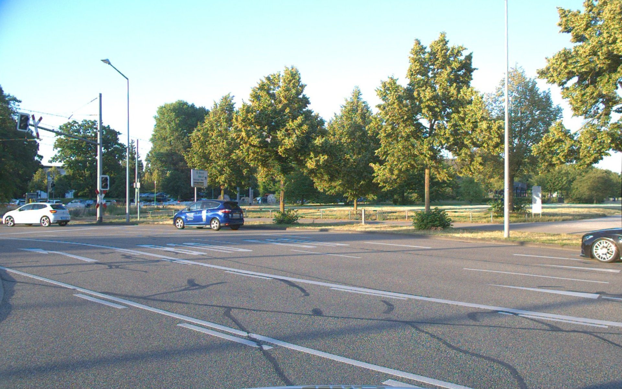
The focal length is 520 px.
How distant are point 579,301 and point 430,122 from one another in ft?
58.3

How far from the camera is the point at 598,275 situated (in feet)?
37.8

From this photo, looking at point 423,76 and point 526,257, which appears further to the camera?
point 423,76

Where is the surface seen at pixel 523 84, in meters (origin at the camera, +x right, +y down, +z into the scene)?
(12.58, -6.18, 31.75)

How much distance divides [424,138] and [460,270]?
14629mm

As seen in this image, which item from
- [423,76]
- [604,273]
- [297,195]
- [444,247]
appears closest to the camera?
[604,273]

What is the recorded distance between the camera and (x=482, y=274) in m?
11.3

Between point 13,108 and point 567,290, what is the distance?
6263 cm

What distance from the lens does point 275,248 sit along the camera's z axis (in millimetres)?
17096

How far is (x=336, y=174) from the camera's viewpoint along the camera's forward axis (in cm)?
3271

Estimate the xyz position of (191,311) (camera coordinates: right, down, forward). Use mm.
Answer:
(-1755, 1610, 7371)

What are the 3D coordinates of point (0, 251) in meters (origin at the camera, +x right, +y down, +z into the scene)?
(-9.49, 1.71, 15.71)

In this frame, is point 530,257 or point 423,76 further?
point 423,76

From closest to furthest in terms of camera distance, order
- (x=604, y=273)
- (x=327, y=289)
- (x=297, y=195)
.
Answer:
(x=327, y=289)
(x=604, y=273)
(x=297, y=195)

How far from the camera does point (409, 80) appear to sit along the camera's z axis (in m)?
24.8

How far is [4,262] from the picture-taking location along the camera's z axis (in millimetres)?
12805

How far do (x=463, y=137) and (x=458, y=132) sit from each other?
135cm

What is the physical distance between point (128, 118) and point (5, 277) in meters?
27.8

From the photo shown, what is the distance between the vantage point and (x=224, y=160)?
43.4 m

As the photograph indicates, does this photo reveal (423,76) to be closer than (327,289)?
No

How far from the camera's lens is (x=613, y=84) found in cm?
2025

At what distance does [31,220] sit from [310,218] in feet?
60.4

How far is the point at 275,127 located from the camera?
32227mm
